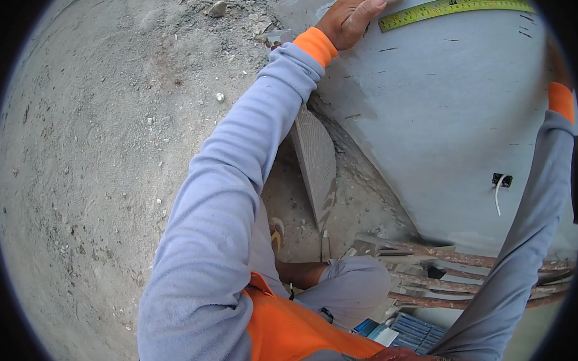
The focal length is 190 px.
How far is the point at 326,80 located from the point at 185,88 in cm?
29.9

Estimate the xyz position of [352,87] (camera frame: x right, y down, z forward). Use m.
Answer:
(0.137, -0.202, 0.369)

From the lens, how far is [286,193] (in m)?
0.771

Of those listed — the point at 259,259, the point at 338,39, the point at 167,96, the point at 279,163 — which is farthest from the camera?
the point at 279,163

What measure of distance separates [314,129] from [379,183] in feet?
1.765

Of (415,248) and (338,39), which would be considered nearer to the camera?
(338,39)

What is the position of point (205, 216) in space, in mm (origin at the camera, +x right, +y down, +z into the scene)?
(-82, 35, 176)

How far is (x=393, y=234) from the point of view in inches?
53.22

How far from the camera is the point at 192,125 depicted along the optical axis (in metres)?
0.252

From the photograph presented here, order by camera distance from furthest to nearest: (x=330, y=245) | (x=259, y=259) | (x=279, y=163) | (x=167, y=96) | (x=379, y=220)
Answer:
(x=379, y=220), (x=330, y=245), (x=279, y=163), (x=259, y=259), (x=167, y=96)

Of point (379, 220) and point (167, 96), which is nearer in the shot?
point (167, 96)

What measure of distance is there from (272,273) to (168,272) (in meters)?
0.318

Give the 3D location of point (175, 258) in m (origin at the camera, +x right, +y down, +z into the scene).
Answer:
(-0.104, 0.070, 0.144)

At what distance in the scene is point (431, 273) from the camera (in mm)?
1354

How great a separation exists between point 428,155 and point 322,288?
0.458m

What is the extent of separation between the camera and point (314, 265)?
54.3cm

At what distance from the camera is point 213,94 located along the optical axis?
26.0cm

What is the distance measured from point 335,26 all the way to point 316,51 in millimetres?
44

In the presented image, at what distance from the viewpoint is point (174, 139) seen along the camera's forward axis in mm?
238

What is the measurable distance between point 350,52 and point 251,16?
0.654 ft

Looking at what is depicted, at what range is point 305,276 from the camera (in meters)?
0.537

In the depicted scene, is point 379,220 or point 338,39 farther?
point 379,220

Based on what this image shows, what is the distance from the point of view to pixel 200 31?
0.733ft
